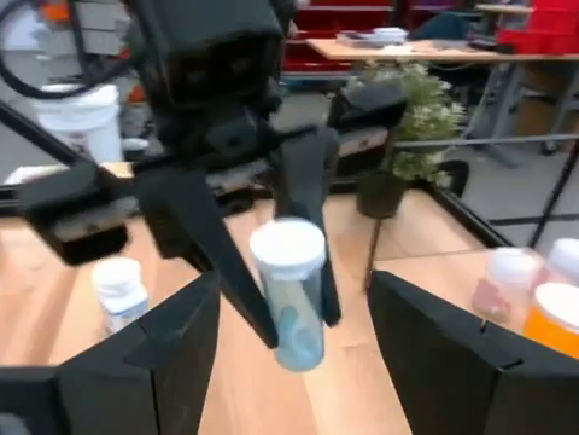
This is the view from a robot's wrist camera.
For it to be horizontally centred in the picture, the white-capped bottle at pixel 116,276 would have to travel to the right.
compared to the white cap at pixel 566,303, the white-capped bottle is more to the left in this shot.
